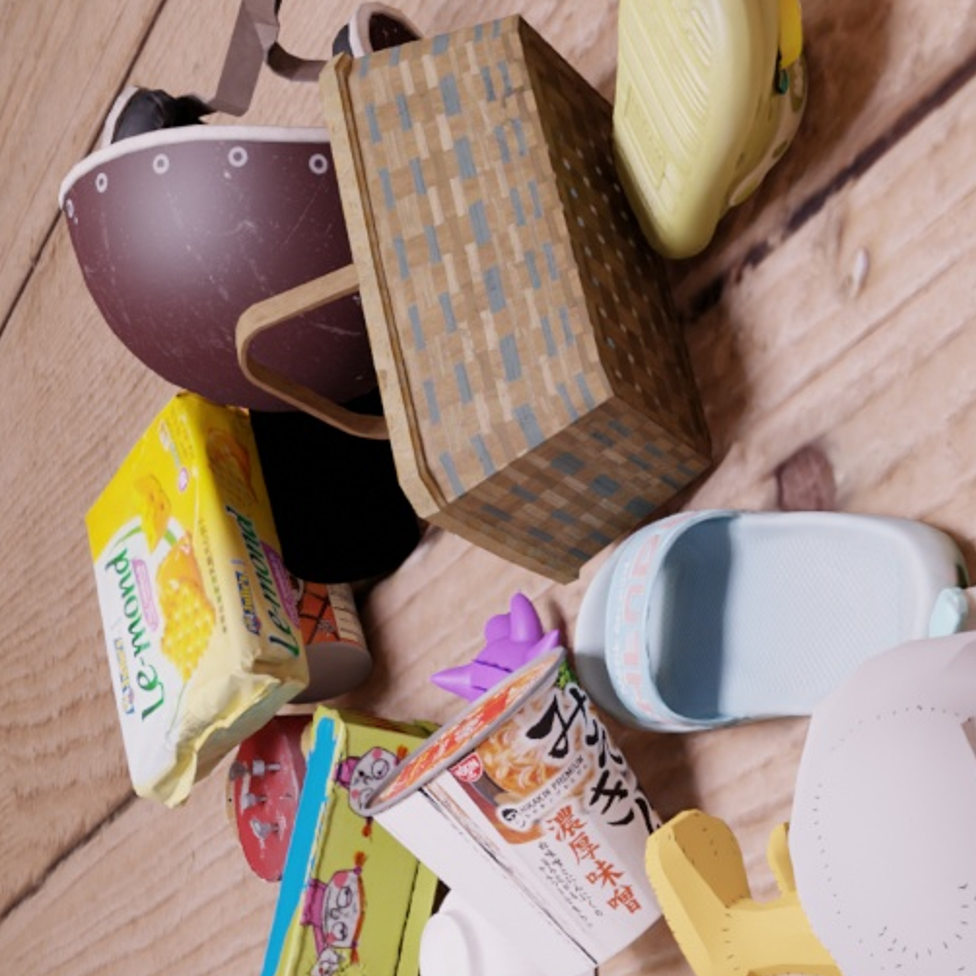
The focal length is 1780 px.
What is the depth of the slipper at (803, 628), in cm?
77.6
